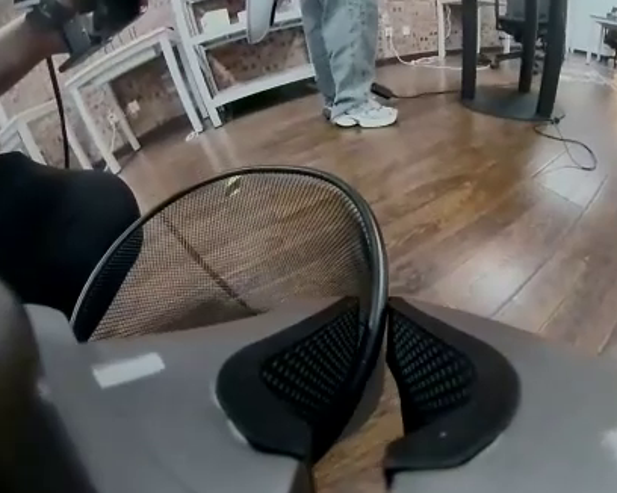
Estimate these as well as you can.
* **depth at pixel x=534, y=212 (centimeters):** 32.5
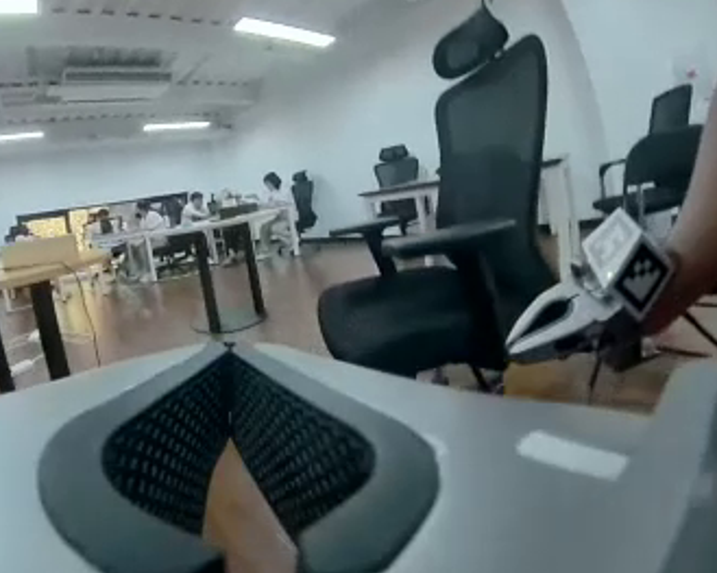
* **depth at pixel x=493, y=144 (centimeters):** 76.2
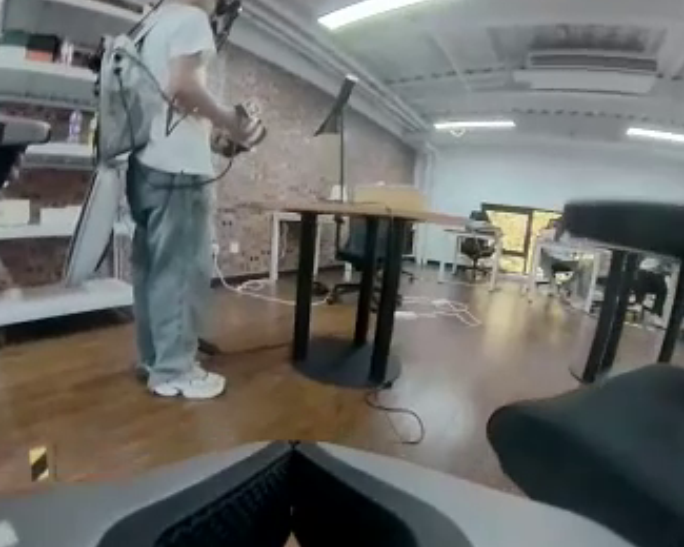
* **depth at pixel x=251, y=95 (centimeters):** 291.8
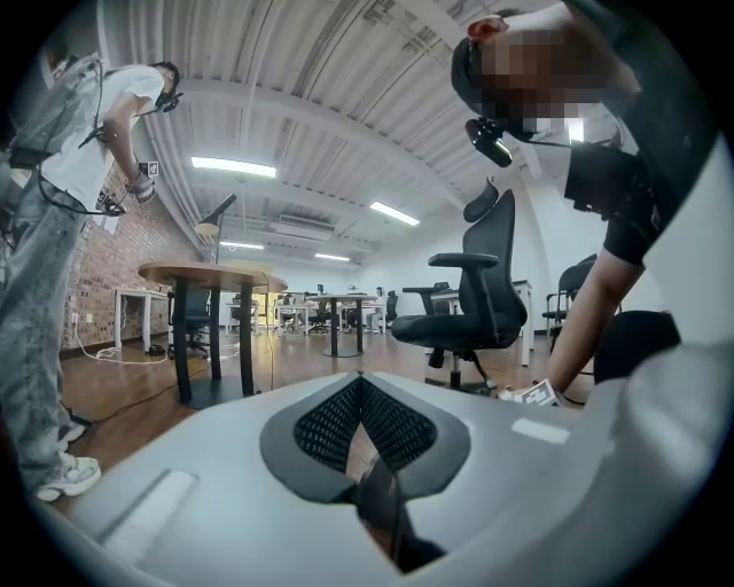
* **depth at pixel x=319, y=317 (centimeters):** 452.3
